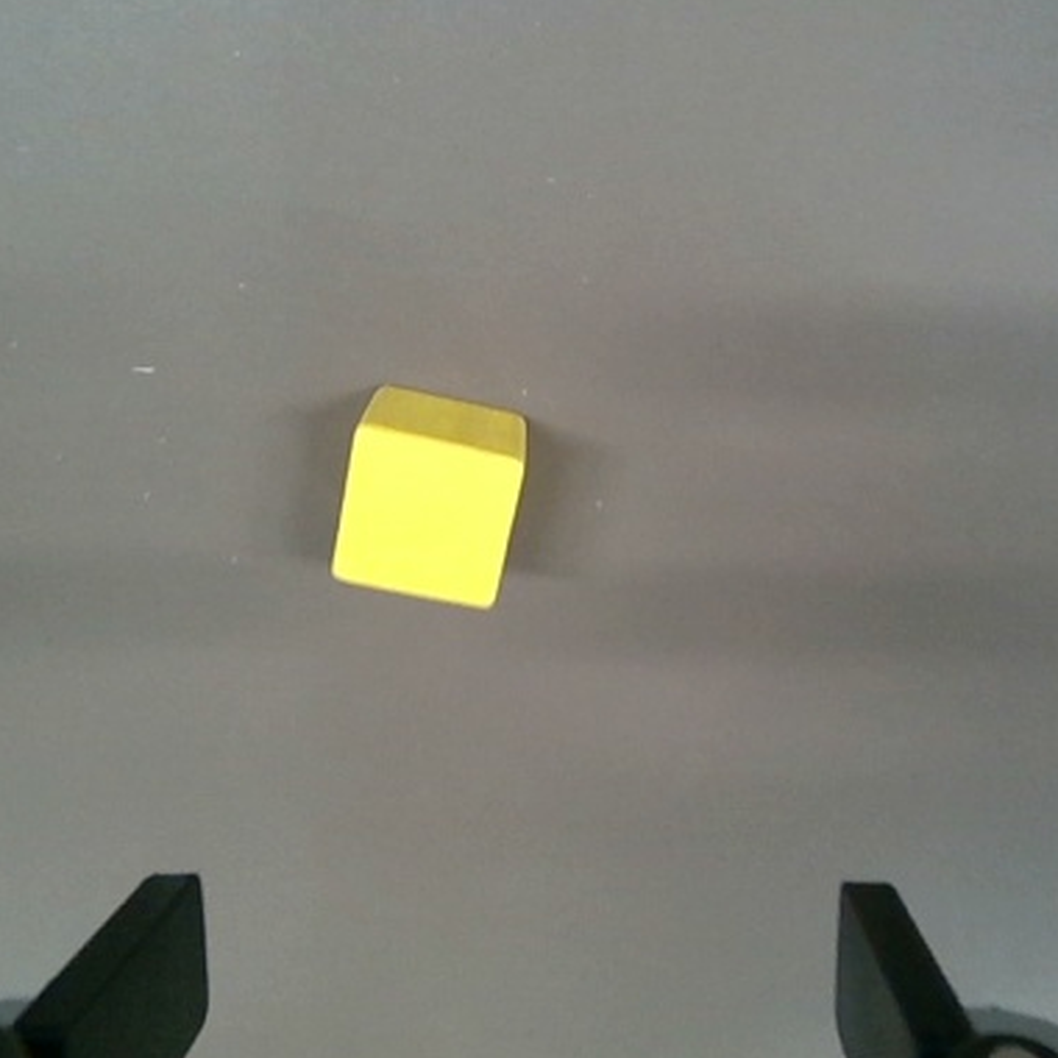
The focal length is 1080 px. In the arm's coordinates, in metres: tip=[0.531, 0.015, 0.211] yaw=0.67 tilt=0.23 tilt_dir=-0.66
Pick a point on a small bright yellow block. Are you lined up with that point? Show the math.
Small bright yellow block: at (438, 463)
Spot straight below the gripper: (528, 488)
Offset right in the picture ≈ -0.025 m
Offset up in the picture ≈ 0.023 m
Picture right, in the arm's axes = (cos(yaw), sin(yaw)) = (cos(0.67), sin(0.67)) = (0.784, 0.621)
Picture up, in the arm's axes = (-sin(yaw), cos(yaw)) = (-0.621, 0.784)
Move = offset right · picture right + offset up · picture up = -0.025 · (0.784, 0.621) + 0.023 · (-0.621, 0.784) = (-0.034, 0.003) m
Goal = tip + move = (0.531, 0.015) + (-0.034, 0.003) = (0.497, 0.018) m
Length of the move = √((-0.034)² + 0.003²) = 0.034 m
Lined up (within 0.02 m)? 0.034 ≥ 0.02, so no
